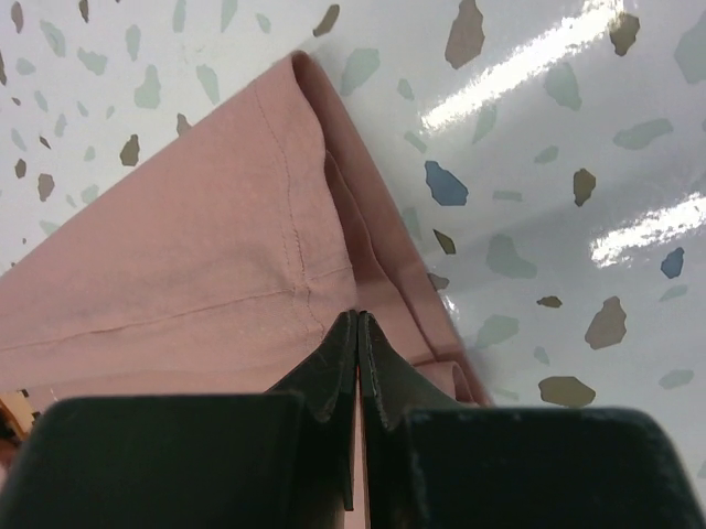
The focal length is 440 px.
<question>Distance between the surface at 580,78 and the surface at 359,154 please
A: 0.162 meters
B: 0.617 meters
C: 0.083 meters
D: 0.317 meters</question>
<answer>C</answer>
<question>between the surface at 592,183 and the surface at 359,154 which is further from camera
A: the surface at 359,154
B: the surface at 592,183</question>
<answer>A</answer>
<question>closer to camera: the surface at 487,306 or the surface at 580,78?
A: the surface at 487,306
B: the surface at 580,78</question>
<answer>B</answer>
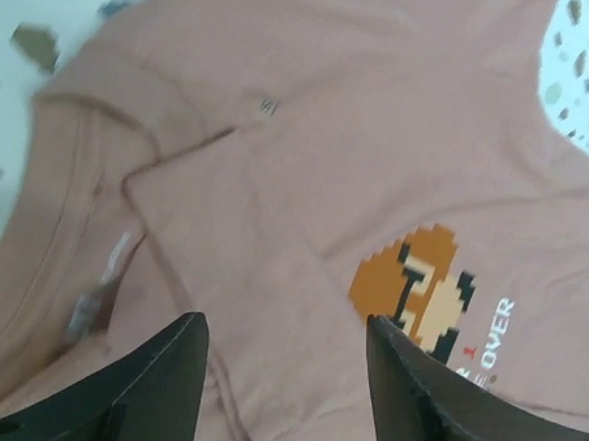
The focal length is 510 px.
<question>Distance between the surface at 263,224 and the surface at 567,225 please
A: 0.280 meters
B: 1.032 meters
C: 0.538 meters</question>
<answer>A</answer>
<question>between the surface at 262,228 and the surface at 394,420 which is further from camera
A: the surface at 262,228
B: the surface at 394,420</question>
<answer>A</answer>
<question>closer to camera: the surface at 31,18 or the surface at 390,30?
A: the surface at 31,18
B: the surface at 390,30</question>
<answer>A</answer>
